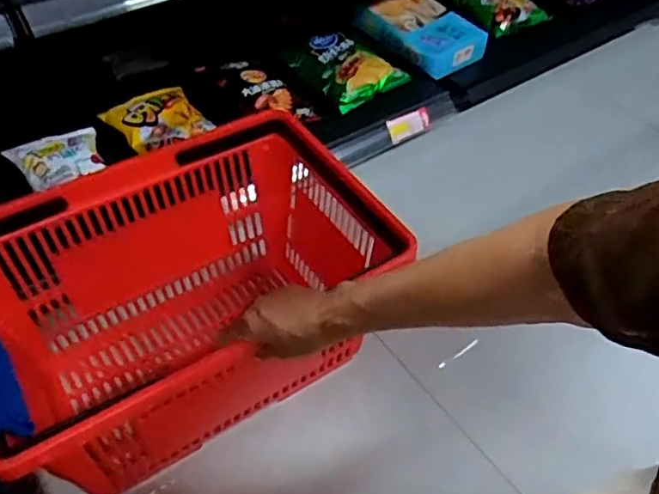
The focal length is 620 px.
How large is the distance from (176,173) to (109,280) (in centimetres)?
18.1

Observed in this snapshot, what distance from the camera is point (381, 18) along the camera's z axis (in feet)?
3.924

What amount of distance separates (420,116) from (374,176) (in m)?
0.138

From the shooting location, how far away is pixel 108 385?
870 millimetres

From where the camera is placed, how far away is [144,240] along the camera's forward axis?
874mm

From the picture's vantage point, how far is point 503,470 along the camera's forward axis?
815 mm

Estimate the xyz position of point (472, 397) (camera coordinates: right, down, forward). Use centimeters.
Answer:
(19.7, 20.7, 83.5)

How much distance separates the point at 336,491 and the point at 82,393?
374mm

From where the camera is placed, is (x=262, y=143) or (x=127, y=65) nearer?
(x=262, y=143)

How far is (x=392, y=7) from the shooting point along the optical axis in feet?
3.945

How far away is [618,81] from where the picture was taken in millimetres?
1476

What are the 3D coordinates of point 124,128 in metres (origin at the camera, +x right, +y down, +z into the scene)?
(-0.329, -0.189, 1.035)

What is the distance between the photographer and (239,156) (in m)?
0.869

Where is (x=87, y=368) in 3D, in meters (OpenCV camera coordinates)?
(-0.341, 0.174, 0.892)

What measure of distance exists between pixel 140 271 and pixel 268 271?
0.645 feet

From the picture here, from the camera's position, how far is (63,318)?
860 mm

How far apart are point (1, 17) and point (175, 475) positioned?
22.92 inches

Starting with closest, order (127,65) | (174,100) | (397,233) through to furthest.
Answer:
(397,233)
(174,100)
(127,65)

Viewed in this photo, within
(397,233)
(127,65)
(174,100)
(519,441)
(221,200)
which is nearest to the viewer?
(397,233)

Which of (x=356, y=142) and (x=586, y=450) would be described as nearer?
(x=586, y=450)

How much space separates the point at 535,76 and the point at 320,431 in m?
0.905

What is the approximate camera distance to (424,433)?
2.780 ft

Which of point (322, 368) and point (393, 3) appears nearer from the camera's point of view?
point (322, 368)
